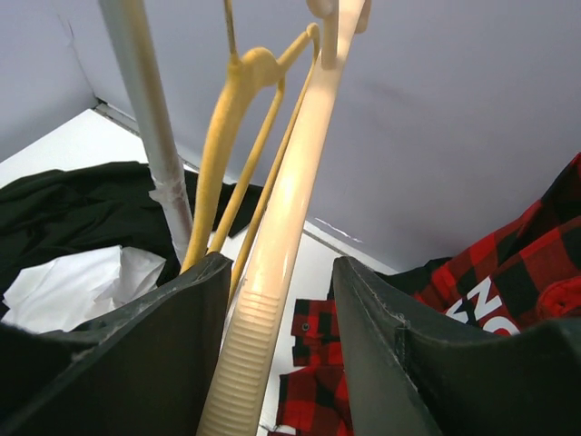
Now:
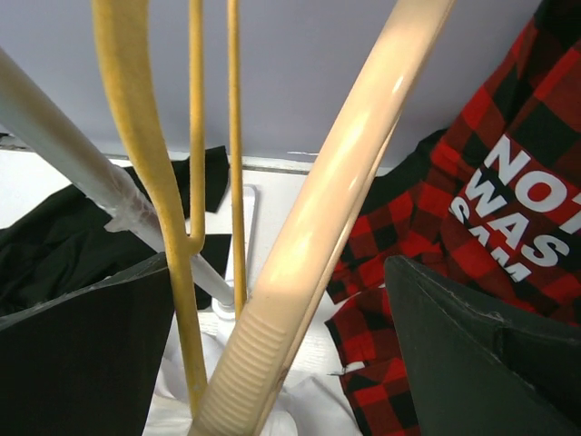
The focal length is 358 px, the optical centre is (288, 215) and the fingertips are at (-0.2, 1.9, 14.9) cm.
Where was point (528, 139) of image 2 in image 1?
[504, 287]
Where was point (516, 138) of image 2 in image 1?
[496, 283]
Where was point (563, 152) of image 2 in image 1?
[526, 309]
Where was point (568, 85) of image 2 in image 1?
[544, 255]
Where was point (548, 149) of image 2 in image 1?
[516, 301]
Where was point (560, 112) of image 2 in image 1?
[533, 274]
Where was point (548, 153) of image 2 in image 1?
[515, 305]
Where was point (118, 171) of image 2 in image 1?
[178, 159]
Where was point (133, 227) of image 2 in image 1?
[166, 204]
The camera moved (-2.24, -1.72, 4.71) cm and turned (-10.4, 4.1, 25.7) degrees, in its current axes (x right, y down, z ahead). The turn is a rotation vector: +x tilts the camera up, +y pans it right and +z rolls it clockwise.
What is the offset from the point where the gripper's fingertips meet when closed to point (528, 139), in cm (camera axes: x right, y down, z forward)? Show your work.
Match in image 1: (504, 287)
Lens distortion: small
Without the rotation = (504, 287) rotated by (10.4, -4.1, -25.7) degrees = (467, 131)
Shift in x = 467 - 528 = -61 px
Pixels from centre = 467 - 288 = 179 px
Depth = (focal length × move right - pixels from centre × move ahead) / shift = (358 × (-2.24) - 179 × 4.71) / (-61) = (-801.92 - 843.09) / (-61) = -1645.01 / (-61) = 27.0 cm
Right of the camera ≈ 18.5 cm
Down from the camera ≈ -5.8 cm
Offset = (right, down, depth) - fingertips = (18.5, -5.8, 27.0) - (-0.2, 1.9, 14.9) = (18.7, -7.7, 12.1) cm
Would the fingertips close on that exact spot? no
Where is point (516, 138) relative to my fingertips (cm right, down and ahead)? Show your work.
Match in image 1: (496, 283)
Lens distortion: small
Without the rotation = (496, 283) rotated by (10.4, -4.1, -25.7) degrees = (459, 130)
Shift in x = 459 - 516 = -57 px
Pixels from centre = 459 - 288 = 171 px
Depth = (focal length × move right - pixels from centre × move ahead) / shift = (358 × (-2.24) - 171 × 4.71) / (-57) = (-801.92 - 805.41) / (-57) = -1607.33 / (-57) = 28.2 cm
Right of the camera ≈ 18.3 cm
Down from the camera ≈ -6.1 cm
Offset = (right, down, depth) - fingertips = (18.3, -6.1, 28.2) - (-0.2, 1.9, 14.9) = (18.5, -8.0, 13.3) cm
Would the fingertips close on that exact spot? no
